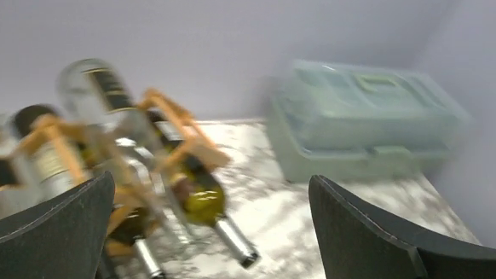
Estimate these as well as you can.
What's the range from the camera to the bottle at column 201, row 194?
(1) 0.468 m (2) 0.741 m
(1)
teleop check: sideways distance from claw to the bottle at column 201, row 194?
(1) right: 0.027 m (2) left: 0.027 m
(2)
